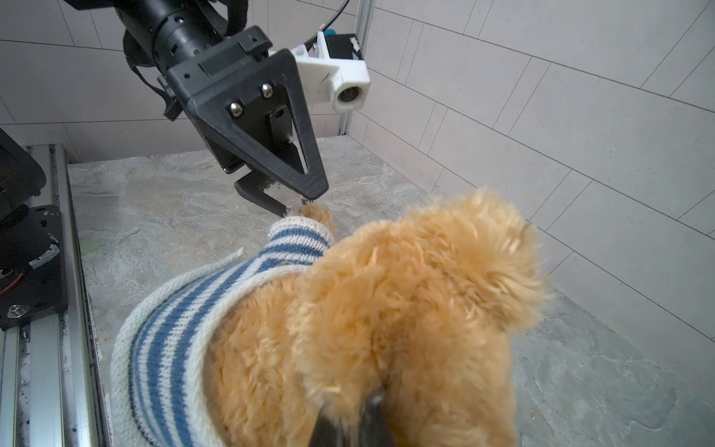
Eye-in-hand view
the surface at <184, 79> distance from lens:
14.2 centimetres
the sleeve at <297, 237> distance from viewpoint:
12.8 centimetres
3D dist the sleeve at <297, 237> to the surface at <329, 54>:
15.7 centimetres
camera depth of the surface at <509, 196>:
57.8 centimetres
